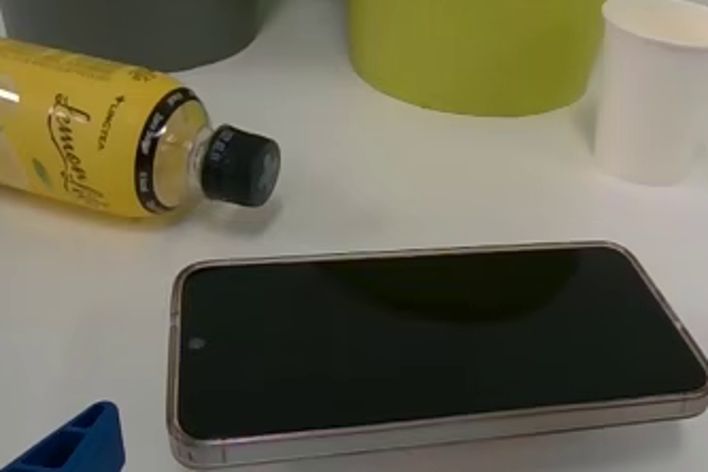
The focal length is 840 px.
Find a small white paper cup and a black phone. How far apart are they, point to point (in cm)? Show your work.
Small white paper cup: pixel (658, 77), depth ~ 39.9 cm
Black phone: pixel (247, 360), depth ~ 24.2 cm
Offset in the image plane ~ 19.1 cm
Depth offset = 39.9 - 24.2 = 15.7 cm
Total distance = sqrt(offset in the image plane**2 + depth offset**2) = sqrt(19.1**2 + 15.7**2) = 24.7 cm
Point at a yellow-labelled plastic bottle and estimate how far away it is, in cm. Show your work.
Position in the image: (92, 135)
Edges: (78, 205), (109, 61)
Span in pixels = sqrt((109 - 78)**2 + (205 - 61)**2) = 147 px
True span ~ 6.1 cm
Distance = focal length * true span / span in pixels = 840 * 6.1 / 147 = 34.9 cm
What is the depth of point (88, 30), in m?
0.476
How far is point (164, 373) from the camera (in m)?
0.288
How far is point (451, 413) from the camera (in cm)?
23.2
